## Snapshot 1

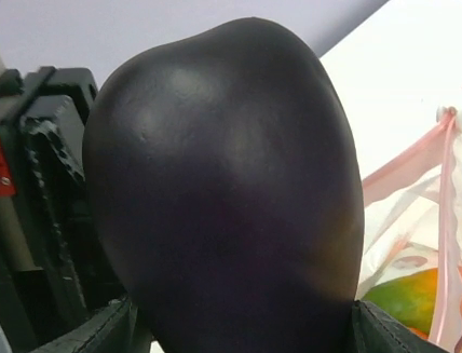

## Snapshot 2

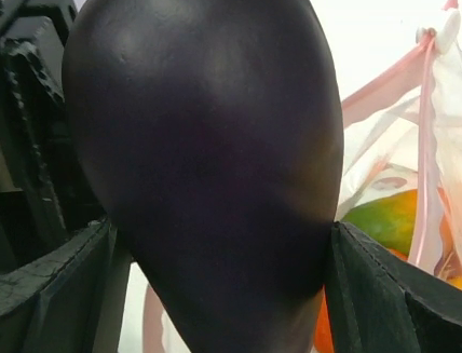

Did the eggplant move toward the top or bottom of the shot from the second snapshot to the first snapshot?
bottom

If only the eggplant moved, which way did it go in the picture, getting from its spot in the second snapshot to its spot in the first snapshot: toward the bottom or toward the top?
toward the bottom

